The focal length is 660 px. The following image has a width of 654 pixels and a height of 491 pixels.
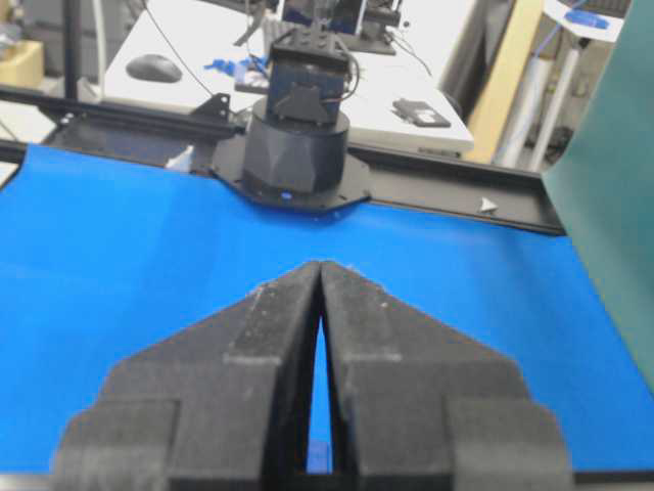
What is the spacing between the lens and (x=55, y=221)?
26.12 inches

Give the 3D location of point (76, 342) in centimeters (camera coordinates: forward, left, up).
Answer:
(53.4, 19.9, -7.1)

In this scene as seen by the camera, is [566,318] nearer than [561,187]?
Yes

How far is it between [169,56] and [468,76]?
1352mm

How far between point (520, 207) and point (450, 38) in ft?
5.10

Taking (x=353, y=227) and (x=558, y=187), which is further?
(x=558, y=187)

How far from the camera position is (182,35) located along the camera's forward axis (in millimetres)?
1289

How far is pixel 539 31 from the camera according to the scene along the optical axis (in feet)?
7.20

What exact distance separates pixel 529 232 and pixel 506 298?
0.529ft

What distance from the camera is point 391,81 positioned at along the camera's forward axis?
1.33m

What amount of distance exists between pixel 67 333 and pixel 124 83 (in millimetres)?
622

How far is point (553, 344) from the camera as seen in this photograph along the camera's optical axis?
0.65m

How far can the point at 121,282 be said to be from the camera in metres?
0.61

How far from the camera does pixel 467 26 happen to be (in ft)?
7.27

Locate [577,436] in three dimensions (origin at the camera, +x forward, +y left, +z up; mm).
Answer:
(559, -215, -154)

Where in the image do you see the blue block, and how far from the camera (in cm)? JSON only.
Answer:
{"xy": [320, 456], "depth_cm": 43.0}

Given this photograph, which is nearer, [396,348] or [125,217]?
[396,348]

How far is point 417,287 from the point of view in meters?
0.69
